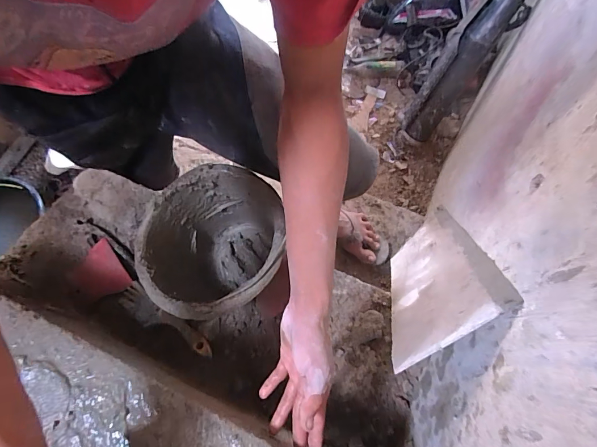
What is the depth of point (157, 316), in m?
0.66
